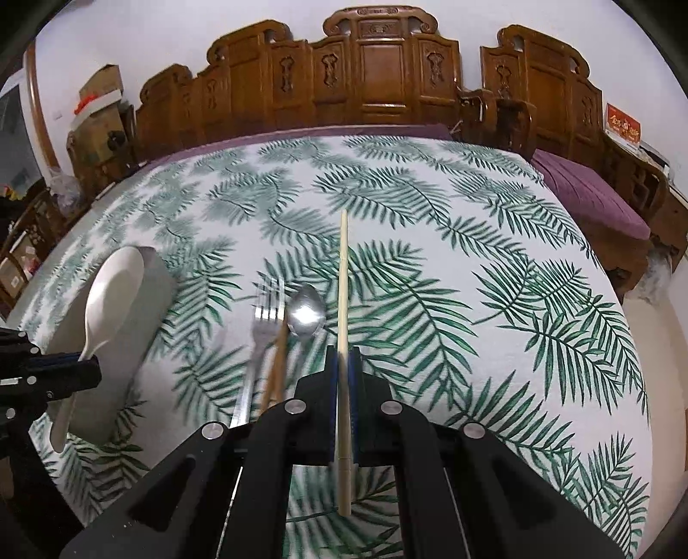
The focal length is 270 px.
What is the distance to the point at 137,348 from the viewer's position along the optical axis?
0.624 feet

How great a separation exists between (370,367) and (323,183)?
11.74 inches

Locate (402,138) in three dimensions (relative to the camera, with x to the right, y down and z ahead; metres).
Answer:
(0.136, -0.346, 0.522)

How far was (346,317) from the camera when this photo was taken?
141mm

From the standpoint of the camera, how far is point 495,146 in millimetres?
535

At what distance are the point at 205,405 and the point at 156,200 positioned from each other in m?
0.518

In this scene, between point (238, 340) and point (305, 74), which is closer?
point (238, 340)

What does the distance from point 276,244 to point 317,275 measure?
0.074 metres

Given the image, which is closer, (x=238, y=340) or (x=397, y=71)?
(x=238, y=340)

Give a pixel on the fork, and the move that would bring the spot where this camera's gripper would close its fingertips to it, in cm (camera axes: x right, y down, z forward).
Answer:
(258, 340), offset (-6.9, 0.4, 7.5)

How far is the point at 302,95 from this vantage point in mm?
1014

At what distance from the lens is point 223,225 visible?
0.332 meters

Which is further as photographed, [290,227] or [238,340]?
[290,227]

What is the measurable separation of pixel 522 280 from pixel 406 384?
0.530 ft

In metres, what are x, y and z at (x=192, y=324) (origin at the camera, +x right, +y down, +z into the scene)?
(-0.142, 0.032, 0.221)

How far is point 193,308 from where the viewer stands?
235 mm

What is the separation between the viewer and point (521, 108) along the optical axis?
1.548ft

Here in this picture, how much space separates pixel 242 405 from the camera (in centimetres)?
16.7
